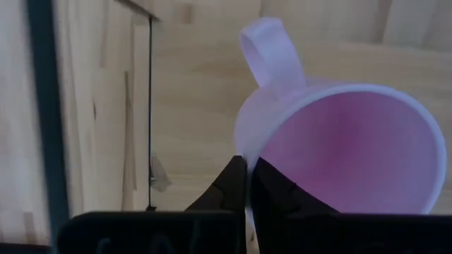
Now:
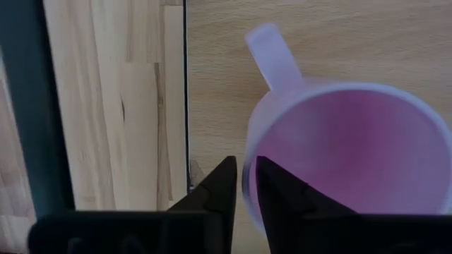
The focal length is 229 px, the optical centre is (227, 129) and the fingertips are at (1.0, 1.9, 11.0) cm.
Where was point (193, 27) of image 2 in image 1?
[159, 48]
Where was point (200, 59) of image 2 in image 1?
[164, 73]
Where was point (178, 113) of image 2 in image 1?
[144, 115]
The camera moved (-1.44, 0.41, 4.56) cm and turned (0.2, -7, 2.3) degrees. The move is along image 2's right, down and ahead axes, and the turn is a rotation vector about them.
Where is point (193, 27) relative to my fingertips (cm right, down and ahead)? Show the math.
Match in image 1: (159, 48)
Lens distortion: small
Without the rotation = (159, 48) rotated by (-0.2, 7, -2.3) degrees = (186, 53)
Shift in y = 53 − 27 = 26 px
Pixels from centre = 53 − 129 = -76 px
Depth = (focal length × move down − pixels from centre × move ahead) ÷ shift = (229 × 0.41 − (-76) × 4.56) ÷ 26 = (93.89 − (-346.56)) ÷ 26 = 440.45 ÷ 26 = 16.9 cm
Right of the camera = (x − centre x) × depth ÷ focal length = (193 − 227) × 16.9 ÷ 229 = -2.5 cm
Down from the camera = (y − centre y) × depth ÷ focal length = (27 − 129) × 16.9 ÷ 229 = -7.5 cm
Offset = (right, down, depth) − fingertips = (-2.5, -7.5, 16.9) − (1.0, 1.9, 11.0) = (-3.5, -9.4, 5.9) cm
If I closed now, would that point be between the fingertips? no
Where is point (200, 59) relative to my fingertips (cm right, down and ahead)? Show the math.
Match in image 1: (164, 73)
Lens distortion: small
Without the rotation = (164, 73) rotated by (-0.2, 7, -2.3) degrees = (191, 77)
Shift in y = 77 − 59 = 18 px
Pixels from centre = 77 − 129 = -52 px
Depth = (focal length × move down − pixels from centre × move ahead) ÷ shift = (229 × 0.41 − (-52) × 4.56) ÷ 18 = (93.89 − (-237.12)) ÷ 18 = 331.01 ÷ 18 = 18.4 cm
Right of the camera = (x − centre x) × depth ÷ focal length = (200 − 227) × 18.4 ÷ 229 = -2.2 cm
Down from the camera = (y − centre y) × depth ÷ focal length = (59 − 129) × 18.4 ÷ 229 = -5.6 cm
Offset = (right, down, depth) − fingertips = (-2.2, -5.6, 18.4) − (1.0, 1.9, 11.0) = (-3.2, -7.5, 7.4) cm
If I closed now, would that point be between the fingertips? no
